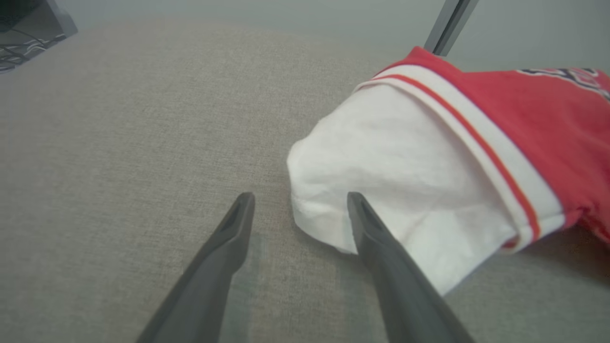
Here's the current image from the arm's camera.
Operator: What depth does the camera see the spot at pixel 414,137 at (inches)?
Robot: 4.2in
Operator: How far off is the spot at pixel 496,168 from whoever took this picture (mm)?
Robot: 94mm
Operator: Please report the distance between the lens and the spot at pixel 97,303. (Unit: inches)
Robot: 4.1in
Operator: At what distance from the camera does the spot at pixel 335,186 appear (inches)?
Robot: 4.4in
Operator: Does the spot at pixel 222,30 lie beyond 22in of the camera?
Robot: nope
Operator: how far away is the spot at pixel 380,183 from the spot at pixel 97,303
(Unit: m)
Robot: 0.144m
